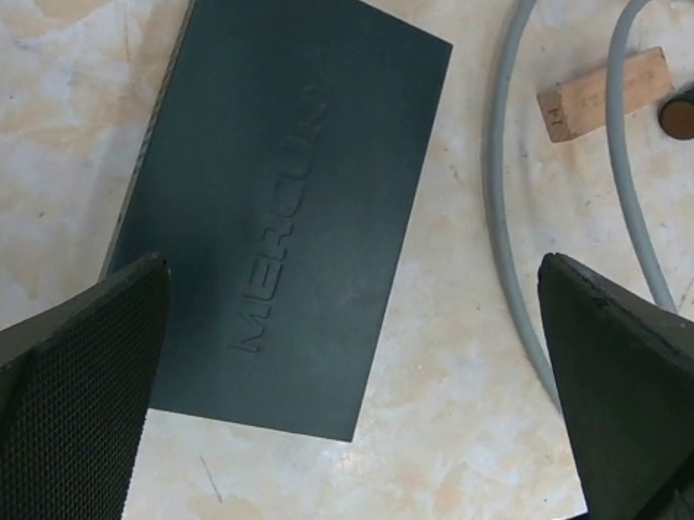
Which way would a fan aimed from the black switch near column 288, row 188 at the black knob near column 687, row 112 push the air, right or left as seen by the camera?
right
Suppose the black switch near column 288, row 188 and the wooden block near column 600, row 94 swapped spots. In the image, which side of the black switch near column 288, row 188 would the wooden block near column 600, row 94 then be on: left or right?
left
Would the black knob near column 687, row 112 survive a crop that discards everything to the right of the gripper?
no
